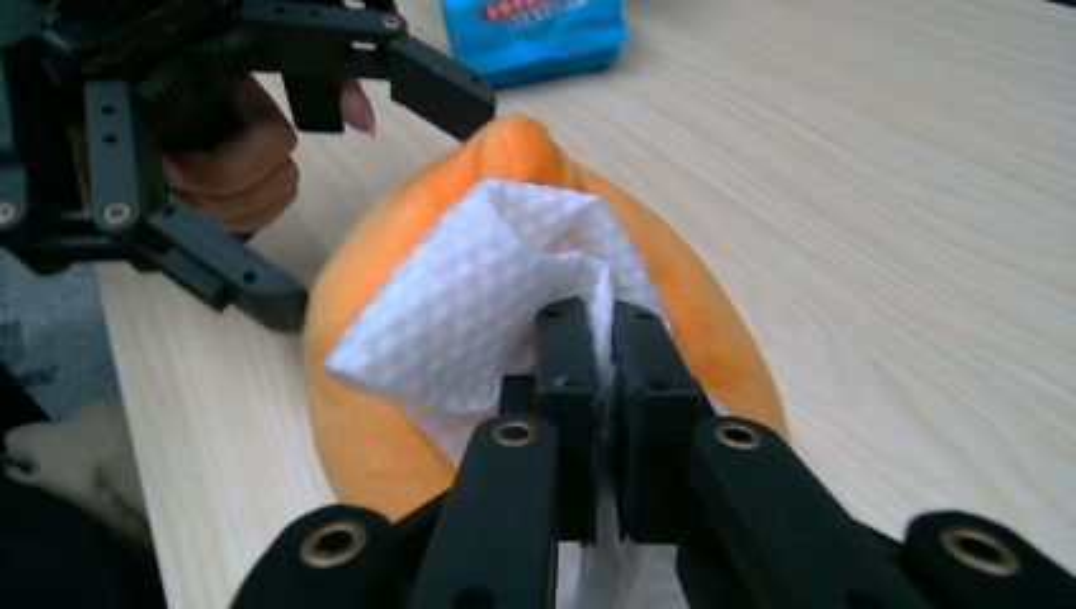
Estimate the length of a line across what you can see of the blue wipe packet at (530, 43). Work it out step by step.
Physical size ≈ 10.9 cm
Edge pixels: (450, 43), (623, 43)
Size in pixels = 623 − 450 = 173 px
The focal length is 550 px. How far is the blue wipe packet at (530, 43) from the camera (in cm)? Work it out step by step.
Distance = focal length × physical size / size in pixels = 550 × 10.9 / 173 = 34.7 cm
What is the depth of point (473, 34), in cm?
33.6
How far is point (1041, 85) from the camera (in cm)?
31.7
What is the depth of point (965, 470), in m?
0.185
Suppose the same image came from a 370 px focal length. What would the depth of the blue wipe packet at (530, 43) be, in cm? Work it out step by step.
Distance = focal length × physical size / size in pixels = 370 × 10.9 / 173 = 23.3 cm
